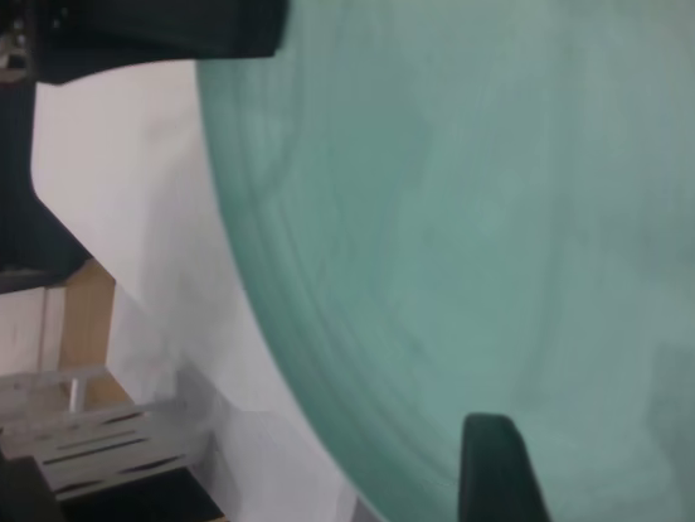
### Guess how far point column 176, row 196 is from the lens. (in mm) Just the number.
530

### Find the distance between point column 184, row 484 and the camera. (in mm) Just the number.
564

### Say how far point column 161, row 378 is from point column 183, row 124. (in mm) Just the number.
192

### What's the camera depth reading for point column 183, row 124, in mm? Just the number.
514

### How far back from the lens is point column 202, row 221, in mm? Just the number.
506

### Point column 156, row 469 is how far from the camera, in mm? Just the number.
573

